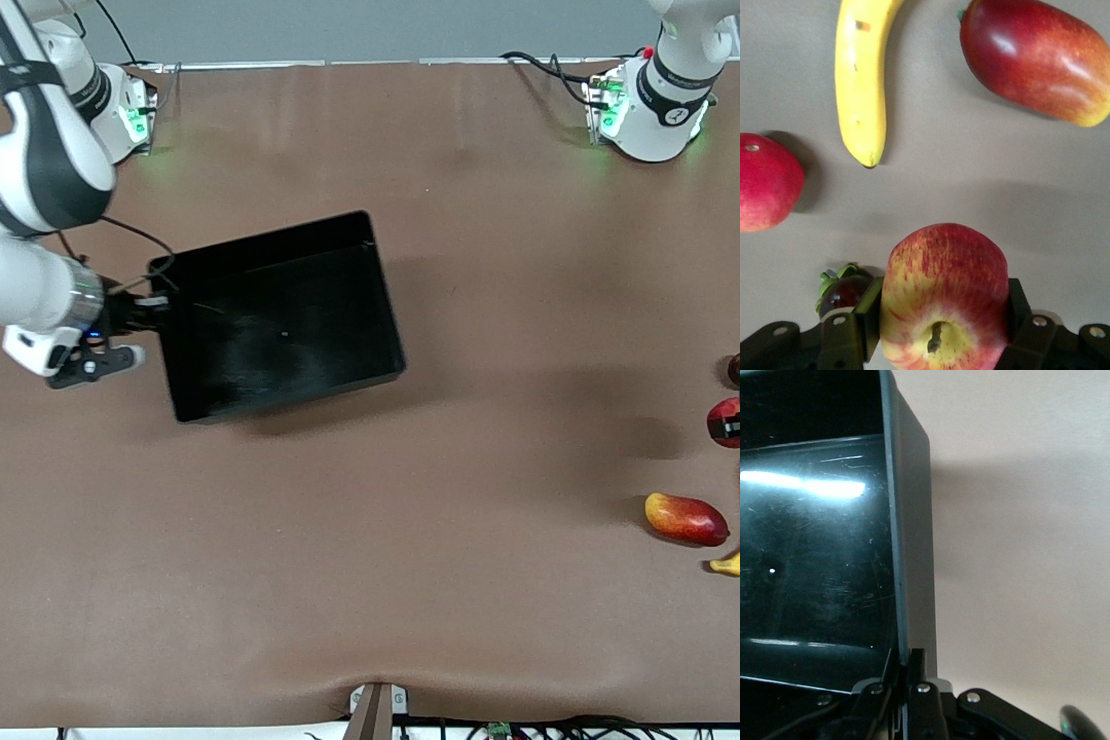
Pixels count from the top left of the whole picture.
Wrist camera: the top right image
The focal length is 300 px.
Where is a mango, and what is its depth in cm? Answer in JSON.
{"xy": [1040, 58], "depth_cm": 18.3}
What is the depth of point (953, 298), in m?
0.127
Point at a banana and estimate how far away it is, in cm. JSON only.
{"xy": [862, 73], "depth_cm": 21.0}
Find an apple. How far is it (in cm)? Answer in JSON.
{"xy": [944, 296], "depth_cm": 12.7}
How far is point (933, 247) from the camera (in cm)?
14.2
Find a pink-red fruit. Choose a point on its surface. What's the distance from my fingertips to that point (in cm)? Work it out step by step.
Where the fingertips would meet: at (946, 301), depth ≈ 16.4 cm
Pink-red fruit: at (753, 182), depth ≈ 21.7 cm
Forward = object depth - fingertip depth = 21.7 - 16.4 = 5.3 cm
Right of the fingertips ≈ -14.5 cm
Down from the fingertips ≈ -6.7 cm
Total distance = sqrt(forward^2 + right^2 + down^2) = sqrt(5.3^2 + (-14.5)^2 + (-6.7)^2) = 16.8 cm
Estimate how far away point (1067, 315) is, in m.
0.325
